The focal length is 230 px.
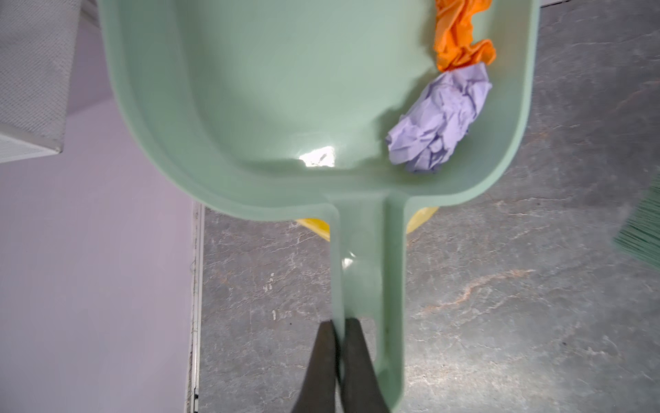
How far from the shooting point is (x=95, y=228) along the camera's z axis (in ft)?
1.247

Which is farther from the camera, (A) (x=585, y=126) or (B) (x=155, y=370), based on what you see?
(B) (x=155, y=370)

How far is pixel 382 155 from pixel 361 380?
0.281ft

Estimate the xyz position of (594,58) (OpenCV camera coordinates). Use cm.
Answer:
(41.1, -21.4, 36.6)

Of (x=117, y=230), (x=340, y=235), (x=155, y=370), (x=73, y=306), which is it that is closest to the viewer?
(x=340, y=235)

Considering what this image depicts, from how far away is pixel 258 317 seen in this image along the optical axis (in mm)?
447

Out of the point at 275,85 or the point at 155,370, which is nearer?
the point at 275,85

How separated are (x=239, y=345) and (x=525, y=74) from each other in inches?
21.16

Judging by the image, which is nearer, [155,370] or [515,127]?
[515,127]

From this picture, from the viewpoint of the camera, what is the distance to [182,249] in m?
0.521

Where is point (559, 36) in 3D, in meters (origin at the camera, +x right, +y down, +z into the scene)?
(0.372, -0.257, 0.382)

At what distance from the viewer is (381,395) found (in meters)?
0.063

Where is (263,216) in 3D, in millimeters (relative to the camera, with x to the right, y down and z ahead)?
(-22, 4, 71)

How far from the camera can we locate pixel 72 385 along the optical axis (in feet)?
1.121

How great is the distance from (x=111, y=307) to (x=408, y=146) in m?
0.536

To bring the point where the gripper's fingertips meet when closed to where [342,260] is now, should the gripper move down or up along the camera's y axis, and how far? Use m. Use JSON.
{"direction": "up", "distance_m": 0.030}

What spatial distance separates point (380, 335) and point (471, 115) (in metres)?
0.101

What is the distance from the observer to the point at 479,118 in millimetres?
110

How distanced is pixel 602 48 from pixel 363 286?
1.831ft

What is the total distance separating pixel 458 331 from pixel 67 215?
0.622m

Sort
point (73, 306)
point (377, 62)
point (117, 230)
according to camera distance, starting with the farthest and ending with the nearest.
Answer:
point (117, 230) → point (73, 306) → point (377, 62)

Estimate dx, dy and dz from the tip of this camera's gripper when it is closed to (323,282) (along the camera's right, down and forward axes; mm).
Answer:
(-18, 84, 330)

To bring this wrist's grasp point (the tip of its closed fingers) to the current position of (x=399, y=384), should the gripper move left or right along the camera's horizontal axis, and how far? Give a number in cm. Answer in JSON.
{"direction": "right", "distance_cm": 2.7}

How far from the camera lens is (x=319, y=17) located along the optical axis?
0.303ft

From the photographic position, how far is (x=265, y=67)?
0.092 metres

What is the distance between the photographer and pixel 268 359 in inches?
17.00

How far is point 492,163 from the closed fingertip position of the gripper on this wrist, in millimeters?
94
